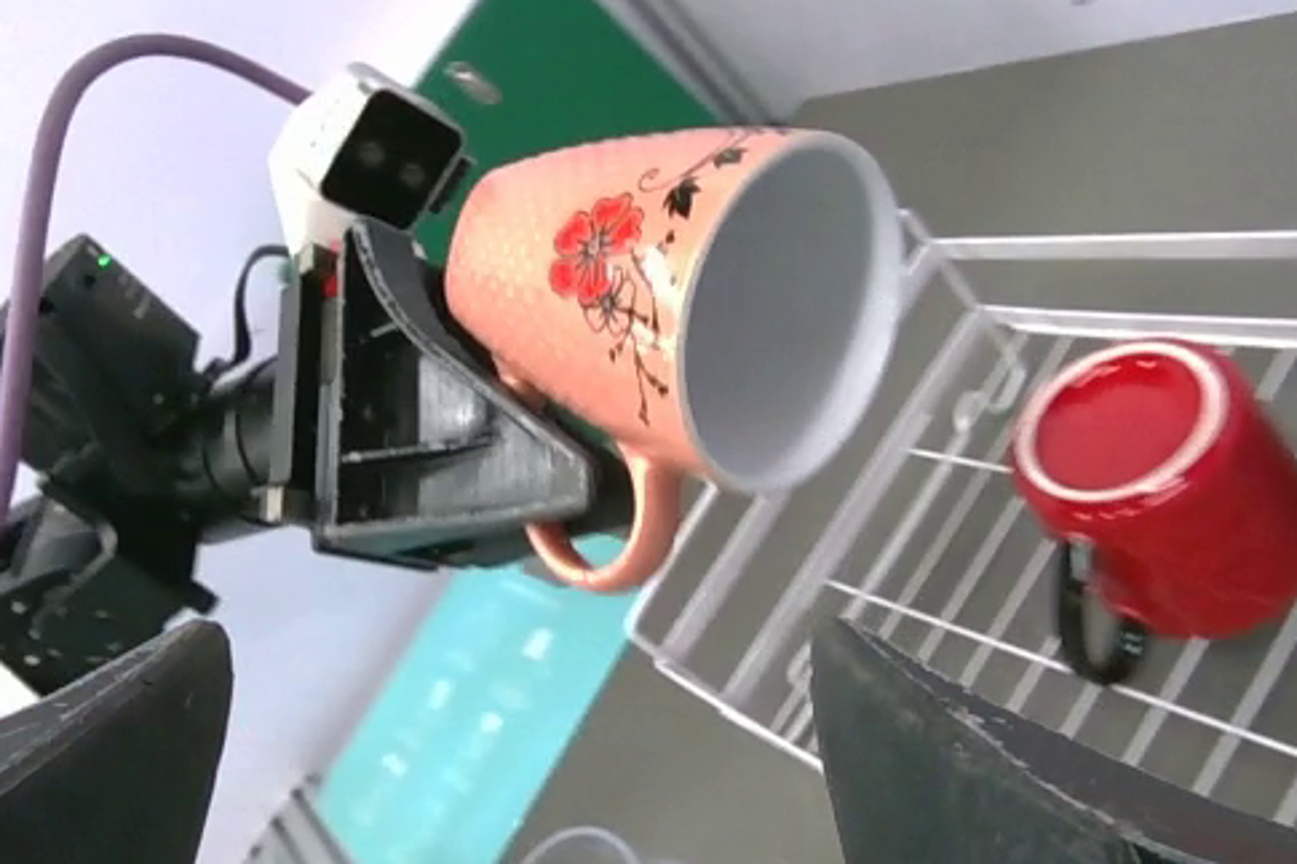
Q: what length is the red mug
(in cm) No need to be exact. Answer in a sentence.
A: I make the red mug about 12 cm.
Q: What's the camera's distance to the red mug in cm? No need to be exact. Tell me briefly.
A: Looks like 36 cm.
